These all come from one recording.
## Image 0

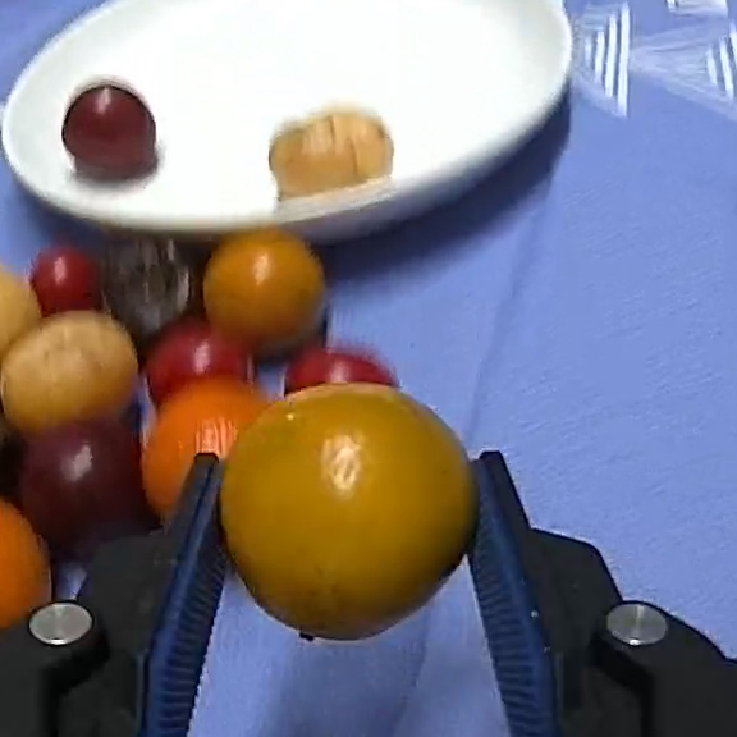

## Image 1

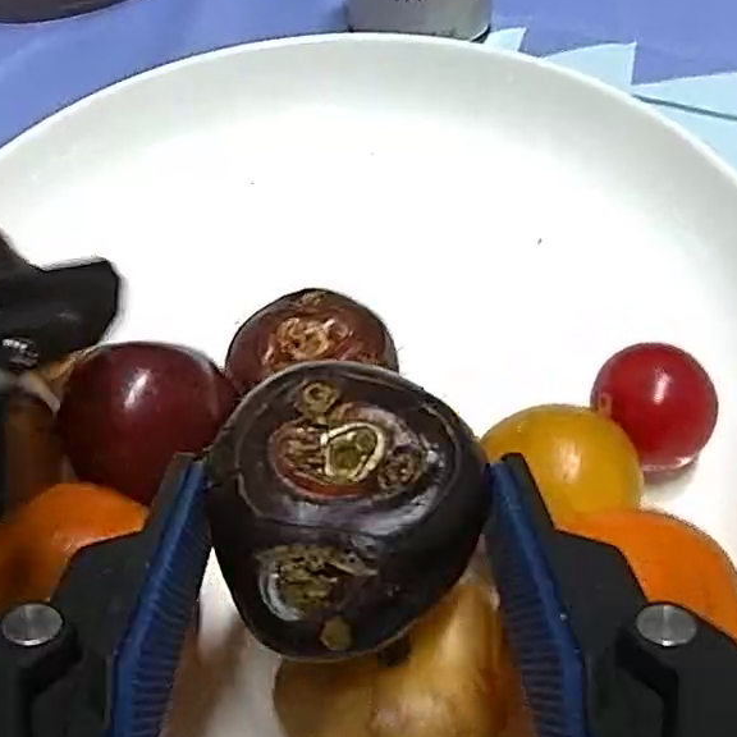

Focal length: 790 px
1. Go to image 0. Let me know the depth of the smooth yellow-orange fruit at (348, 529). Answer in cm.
9.6 cm.
